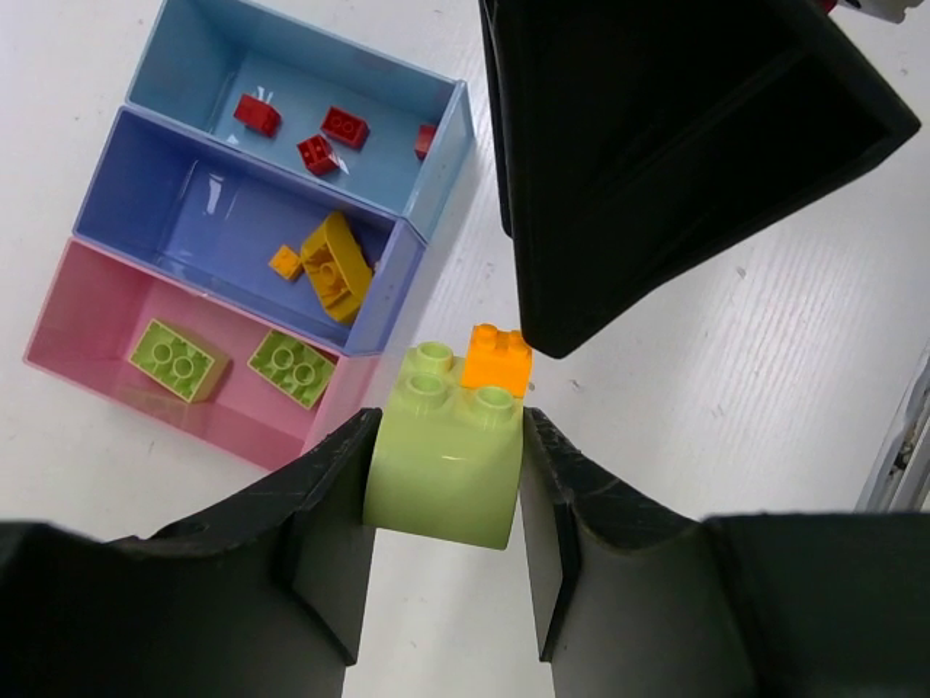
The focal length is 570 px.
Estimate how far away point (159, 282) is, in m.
0.36
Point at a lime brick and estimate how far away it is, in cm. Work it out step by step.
Pixel: (443, 473)
Edge pixels: (380, 429), (520, 456)
Apparent size = √((520 - 380)² + (456 - 429)²) = 143 px
Physical size ≈ 3.0 cm
Distance = focal length · physical size / apparent size = 570 · 3.0 / 143 = 12.0 cm
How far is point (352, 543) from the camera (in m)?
0.11
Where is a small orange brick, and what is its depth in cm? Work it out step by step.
Pixel: (497, 358)
Edge pixels: (466, 354), (530, 367)
Apparent size = √((530 - 466)² + (367 - 354)²) = 65 px
Physical size ≈ 1.6 cm
Distance = focal length · physical size / apparent size = 570 · 1.6 / 65 = 14.0 cm
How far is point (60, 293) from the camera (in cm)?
30.3
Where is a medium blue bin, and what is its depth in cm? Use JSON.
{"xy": [218, 226], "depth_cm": 36.2}
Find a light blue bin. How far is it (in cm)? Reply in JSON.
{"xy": [364, 87], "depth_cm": 33.7}
